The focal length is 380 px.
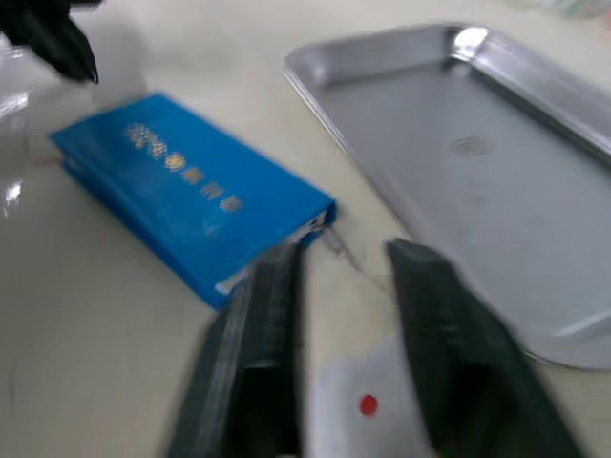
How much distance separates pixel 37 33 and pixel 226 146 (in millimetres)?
155

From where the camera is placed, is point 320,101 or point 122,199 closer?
point 122,199

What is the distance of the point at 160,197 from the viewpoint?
0.199 m

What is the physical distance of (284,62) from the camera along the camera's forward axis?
326mm

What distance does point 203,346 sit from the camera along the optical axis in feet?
0.204

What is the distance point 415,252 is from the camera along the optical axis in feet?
0.277

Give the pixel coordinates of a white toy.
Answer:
(377, 405)

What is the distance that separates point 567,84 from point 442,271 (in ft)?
0.991

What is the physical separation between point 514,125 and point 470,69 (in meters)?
0.092

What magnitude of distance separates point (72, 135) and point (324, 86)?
194 millimetres

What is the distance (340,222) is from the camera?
219 mm

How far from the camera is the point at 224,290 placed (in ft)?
0.535

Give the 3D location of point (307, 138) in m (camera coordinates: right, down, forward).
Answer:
(0.002, -0.063, 0.267)

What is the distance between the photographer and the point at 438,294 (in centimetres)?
6.9

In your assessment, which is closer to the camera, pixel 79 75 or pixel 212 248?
pixel 212 248

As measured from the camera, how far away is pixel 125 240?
210mm

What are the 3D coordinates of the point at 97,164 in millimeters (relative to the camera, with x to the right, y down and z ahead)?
(-119, -36, 213)
